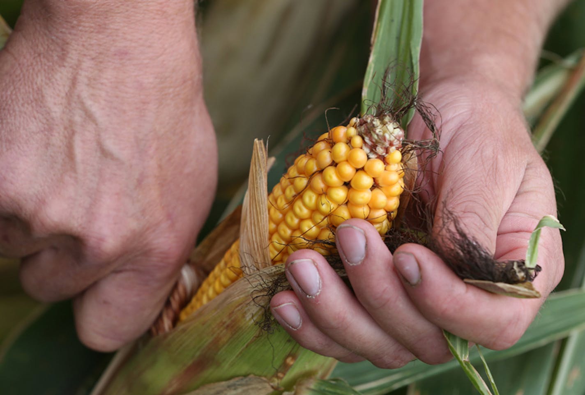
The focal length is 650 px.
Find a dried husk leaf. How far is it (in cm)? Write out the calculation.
Pixel: (255, 215)
Endpoints: (250, 273), (259, 140)
Size in pixels = sqrt((259 - 250)**2 + (273 - 140)**2) = 133 px
Real size ~ 7.1 cm
Depth = focal length * real size / size in pixels = 650 * 7.1 / 133 = 34.7 cm
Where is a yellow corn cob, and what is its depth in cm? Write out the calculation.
Pixel: (325, 196)
Endpoints: (180, 317), (403, 132)
Size in pixels = sqrt((403 - 180)**2 + (317 - 132)**2) = 290 px
Real size ~ 14.2 cm
Depth = focal length * real size / size in pixels = 650 * 14.2 / 290 = 31.8 cm
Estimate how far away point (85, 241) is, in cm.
38.5
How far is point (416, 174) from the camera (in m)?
0.35
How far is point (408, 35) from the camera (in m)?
0.38
